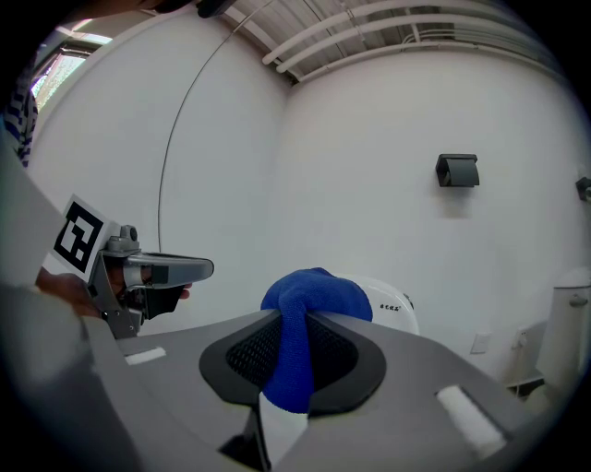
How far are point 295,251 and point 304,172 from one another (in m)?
0.497

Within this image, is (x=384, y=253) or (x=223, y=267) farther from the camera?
(x=223, y=267)

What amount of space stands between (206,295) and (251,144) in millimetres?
1014

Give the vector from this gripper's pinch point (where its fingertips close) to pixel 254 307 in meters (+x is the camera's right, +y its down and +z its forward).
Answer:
(-0.278, 0.432, 0.765)

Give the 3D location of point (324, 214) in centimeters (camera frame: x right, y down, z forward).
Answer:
(15.2, -11.9, 72.8)

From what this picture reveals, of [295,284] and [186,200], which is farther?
[186,200]

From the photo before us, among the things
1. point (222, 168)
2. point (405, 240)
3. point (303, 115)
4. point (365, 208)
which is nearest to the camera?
point (405, 240)

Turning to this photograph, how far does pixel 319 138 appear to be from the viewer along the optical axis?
801mm

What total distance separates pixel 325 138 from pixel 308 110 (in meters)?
0.416

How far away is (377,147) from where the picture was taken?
0.591 m

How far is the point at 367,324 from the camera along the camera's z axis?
0.069m

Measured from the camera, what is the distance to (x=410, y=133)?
1.600 ft

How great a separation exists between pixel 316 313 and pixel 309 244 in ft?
2.177

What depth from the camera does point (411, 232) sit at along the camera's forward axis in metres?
0.482

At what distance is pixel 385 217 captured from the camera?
0.552 metres

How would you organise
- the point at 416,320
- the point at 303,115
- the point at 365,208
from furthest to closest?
the point at 303,115 > the point at 365,208 > the point at 416,320

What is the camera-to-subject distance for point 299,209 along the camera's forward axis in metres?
0.825

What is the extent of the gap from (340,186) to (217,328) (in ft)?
2.485

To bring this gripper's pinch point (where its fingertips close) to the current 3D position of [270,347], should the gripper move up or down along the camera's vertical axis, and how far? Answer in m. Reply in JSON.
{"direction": "down", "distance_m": 0.021}

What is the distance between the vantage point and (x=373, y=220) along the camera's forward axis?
581 millimetres

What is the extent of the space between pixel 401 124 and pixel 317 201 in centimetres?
64.4

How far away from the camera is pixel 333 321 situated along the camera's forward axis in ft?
0.258

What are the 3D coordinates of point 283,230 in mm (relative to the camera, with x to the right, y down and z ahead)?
(-83, -36, 878)

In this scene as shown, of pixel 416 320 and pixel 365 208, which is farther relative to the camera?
pixel 365 208

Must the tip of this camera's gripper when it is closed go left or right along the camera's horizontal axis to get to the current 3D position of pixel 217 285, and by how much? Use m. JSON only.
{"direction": "left", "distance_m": 0.432}

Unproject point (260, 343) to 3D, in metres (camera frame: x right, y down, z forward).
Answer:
(-0.021, 0.064, 0.070)

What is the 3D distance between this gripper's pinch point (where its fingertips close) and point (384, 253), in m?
0.580
